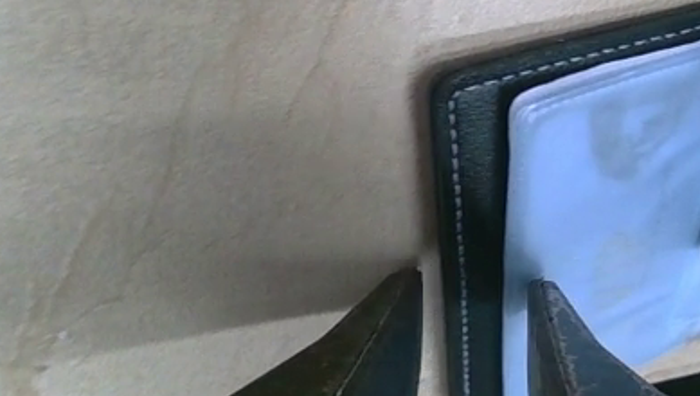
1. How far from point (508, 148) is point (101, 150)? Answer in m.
about 0.061 m
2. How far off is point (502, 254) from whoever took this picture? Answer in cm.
about 14.3 cm
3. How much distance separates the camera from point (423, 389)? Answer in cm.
about 17.9 cm
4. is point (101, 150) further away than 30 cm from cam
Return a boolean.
false
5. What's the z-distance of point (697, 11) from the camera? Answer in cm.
about 12.1 cm
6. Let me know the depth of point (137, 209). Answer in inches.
about 4.9 in
